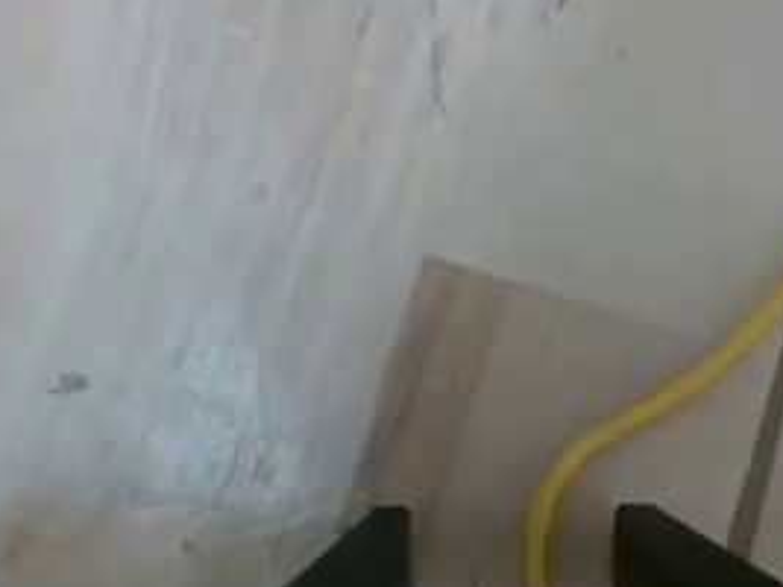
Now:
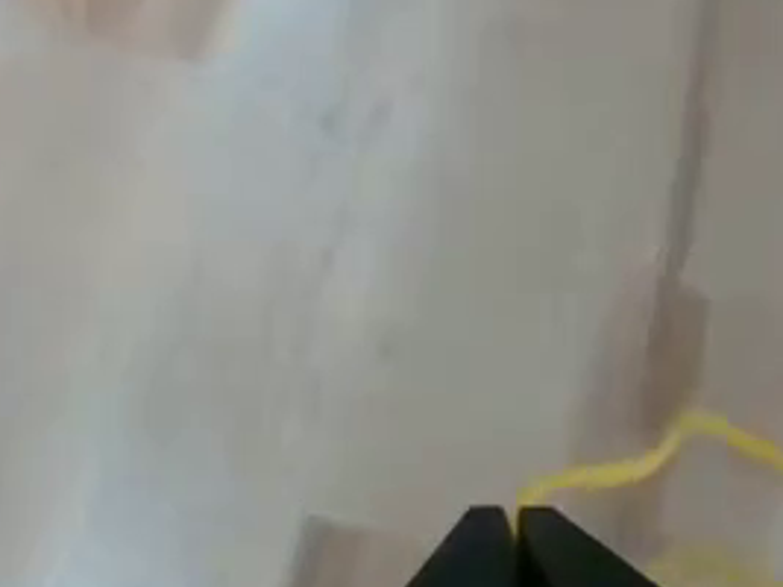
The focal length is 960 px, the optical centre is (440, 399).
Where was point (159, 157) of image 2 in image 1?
out of view
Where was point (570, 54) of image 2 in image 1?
out of view
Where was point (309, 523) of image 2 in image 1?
[429, 268]
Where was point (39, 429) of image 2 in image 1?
[19, 108]
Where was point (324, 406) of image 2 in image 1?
[454, 85]
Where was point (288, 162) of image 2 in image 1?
out of view
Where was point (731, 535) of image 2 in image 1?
out of view
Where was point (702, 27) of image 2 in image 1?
out of view
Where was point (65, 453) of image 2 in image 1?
[58, 145]
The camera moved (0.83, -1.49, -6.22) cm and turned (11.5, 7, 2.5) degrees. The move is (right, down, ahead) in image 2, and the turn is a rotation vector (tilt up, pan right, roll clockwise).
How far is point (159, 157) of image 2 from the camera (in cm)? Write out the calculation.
Same point in image 1: out of view, so can't triangulate
Depth ≈ 18.5 cm
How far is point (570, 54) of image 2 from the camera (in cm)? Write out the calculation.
Same point in image 1: out of view, so can't triangulate
Depth ≈ 20.3 cm
